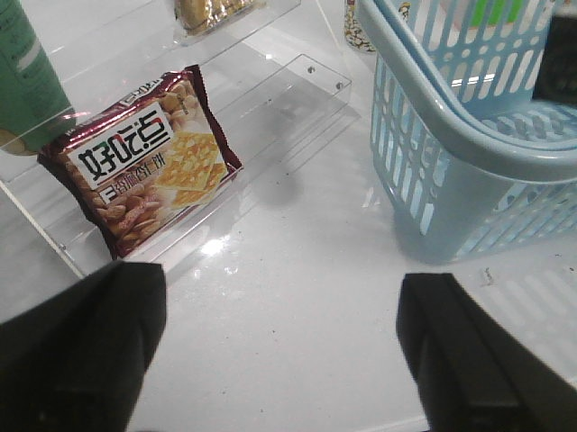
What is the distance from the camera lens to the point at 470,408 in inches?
2.72

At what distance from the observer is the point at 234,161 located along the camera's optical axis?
45.1 centimetres

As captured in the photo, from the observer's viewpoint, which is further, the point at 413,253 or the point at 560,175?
the point at 413,253

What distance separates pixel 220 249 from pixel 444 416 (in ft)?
1.154

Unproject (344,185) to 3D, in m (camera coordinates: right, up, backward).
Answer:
(0.058, 0.011, -0.463)

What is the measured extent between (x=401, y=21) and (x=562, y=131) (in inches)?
11.69

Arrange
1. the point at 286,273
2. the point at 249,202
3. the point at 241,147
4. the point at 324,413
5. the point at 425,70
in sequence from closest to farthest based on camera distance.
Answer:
the point at 425,70
the point at 324,413
the point at 286,273
the point at 249,202
the point at 241,147

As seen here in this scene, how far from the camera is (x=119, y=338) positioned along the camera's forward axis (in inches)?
3.21

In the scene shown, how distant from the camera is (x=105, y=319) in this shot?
0.284 ft

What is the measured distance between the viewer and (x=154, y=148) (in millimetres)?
368

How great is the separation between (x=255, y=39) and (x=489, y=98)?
12.47 inches

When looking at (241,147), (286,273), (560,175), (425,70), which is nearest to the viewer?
(560,175)

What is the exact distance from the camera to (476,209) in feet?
1.034

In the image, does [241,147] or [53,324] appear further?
[241,147]

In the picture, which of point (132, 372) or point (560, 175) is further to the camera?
point (560, 175)

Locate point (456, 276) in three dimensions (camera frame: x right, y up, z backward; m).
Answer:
(0.150, -0.072, -0.397)

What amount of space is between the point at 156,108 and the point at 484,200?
0.258 metres

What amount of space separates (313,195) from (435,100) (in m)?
0.209

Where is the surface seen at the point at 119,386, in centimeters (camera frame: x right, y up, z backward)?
(-3.0, -3.4, -7.8)

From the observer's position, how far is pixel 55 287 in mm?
398

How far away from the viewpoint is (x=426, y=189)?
353 millimetres

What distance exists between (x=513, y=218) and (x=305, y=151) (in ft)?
0.743

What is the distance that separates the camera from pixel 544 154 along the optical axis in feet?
0.787
